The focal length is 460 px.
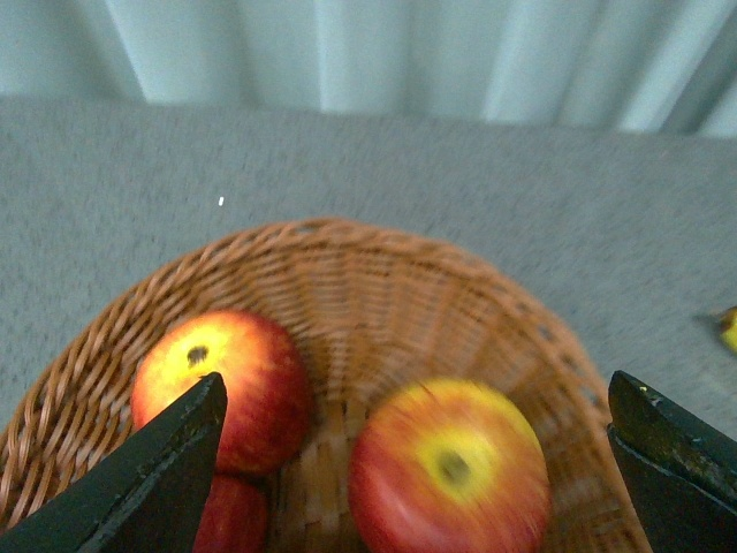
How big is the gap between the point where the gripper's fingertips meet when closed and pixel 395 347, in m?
0.148

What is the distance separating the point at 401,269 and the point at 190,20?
28.8 centimetres

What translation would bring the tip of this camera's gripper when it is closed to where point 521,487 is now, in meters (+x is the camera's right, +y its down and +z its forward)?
(0.044, 0.049, 0.055)

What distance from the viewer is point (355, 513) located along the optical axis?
0.159 metres

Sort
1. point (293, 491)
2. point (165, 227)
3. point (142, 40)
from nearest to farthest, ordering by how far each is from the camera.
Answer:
point (293, 491) → point (165, 227) → point (142, 40)

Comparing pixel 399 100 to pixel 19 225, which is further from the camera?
pixel 399 100

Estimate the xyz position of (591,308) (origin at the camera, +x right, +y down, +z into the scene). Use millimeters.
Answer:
(139, 15, 284)

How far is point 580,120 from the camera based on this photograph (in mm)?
414

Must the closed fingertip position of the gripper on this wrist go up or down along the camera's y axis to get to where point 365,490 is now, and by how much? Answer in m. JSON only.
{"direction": "down", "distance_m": 0.049}

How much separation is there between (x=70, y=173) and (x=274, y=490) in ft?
0.974

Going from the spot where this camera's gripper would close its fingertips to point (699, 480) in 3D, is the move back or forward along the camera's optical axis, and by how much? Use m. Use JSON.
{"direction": "back", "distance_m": 0.027}

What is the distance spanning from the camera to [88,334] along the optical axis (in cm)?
19.7

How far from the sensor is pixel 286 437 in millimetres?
186

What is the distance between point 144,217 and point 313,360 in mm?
175

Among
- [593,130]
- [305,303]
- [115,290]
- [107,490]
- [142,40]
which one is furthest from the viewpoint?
[593,130]

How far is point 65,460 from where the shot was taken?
18.1 centimetres

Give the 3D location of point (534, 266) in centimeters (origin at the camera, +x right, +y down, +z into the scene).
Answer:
(11.0, -1.1, 30.2)

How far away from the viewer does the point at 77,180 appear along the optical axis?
0.348m

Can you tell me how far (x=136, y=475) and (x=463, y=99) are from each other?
1.331 feet

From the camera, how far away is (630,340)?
27.1cm

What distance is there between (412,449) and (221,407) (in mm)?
82

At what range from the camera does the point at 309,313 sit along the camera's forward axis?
24.7 cm

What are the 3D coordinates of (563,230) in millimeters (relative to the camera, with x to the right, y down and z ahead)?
(138, -37, 322)

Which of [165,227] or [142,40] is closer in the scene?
[165,227]

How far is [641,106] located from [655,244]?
0.142 m

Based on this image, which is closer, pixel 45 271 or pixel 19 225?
pixel 45 271

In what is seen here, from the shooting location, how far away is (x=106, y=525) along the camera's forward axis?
62 millimetres
